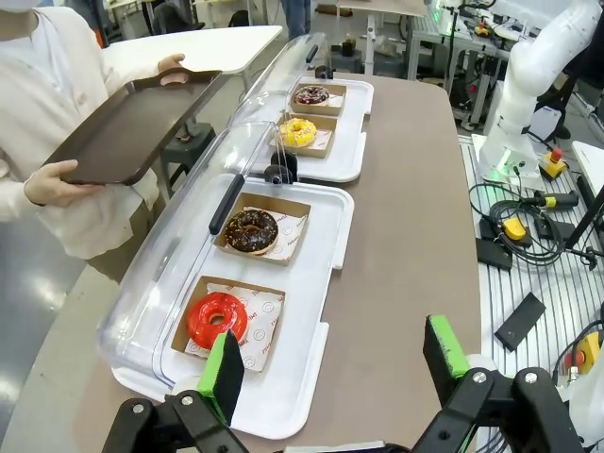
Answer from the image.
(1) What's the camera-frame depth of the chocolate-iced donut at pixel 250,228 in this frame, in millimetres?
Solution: 572 millimetres.
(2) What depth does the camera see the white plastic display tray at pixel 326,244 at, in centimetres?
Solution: About 57.7 centimetres.
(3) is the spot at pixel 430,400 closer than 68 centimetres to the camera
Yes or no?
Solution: yes
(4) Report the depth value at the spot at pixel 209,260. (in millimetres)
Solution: Somewhere near 552 millimetres.
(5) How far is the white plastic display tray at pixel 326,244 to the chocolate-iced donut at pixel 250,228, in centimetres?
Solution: Around 13.0 centimetres, point to point.
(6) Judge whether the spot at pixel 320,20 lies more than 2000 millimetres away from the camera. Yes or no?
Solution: yes
